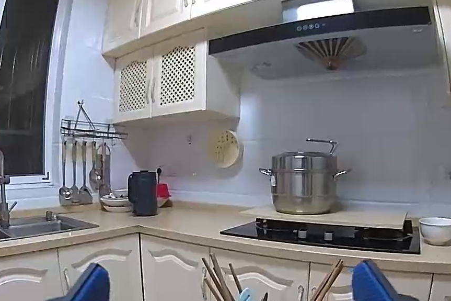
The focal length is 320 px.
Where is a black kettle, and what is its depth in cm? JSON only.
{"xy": [143, 194], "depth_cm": 166.6}
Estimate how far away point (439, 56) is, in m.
1.056
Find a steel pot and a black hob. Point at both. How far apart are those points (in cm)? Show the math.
Steel pot: pixel (302, 182), depth ≈ 124.8 cm
Black hob: pixel (323, 233), depth ≈ 113.2 cm
Gap across the image ≈ 18.9 cm
Depth gap = 124.8 - 113.2 = 11.6 cm
Distance = √(gap across the image² + depth gap²) = √(18.9² + 11.6²) = 22.2 cm
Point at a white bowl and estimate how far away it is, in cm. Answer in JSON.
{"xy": [439, 230], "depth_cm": 92.5}
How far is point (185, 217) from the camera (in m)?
1.688
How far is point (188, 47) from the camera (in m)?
1.610
